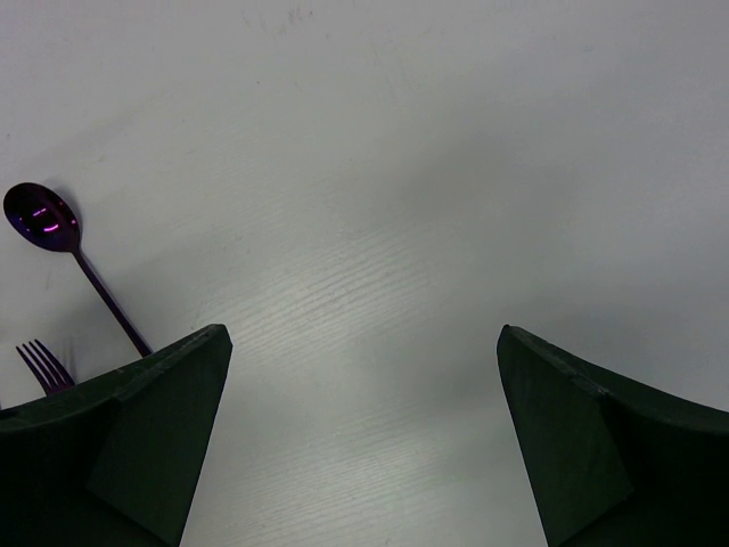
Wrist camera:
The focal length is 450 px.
1. Which of the image's two halves, right or left, should you print if you want the fork at 54,378 in the print?
Left.
2. Shifting the gripper to the camera's right: is that moving closer to the spoon at 37,211?
No.
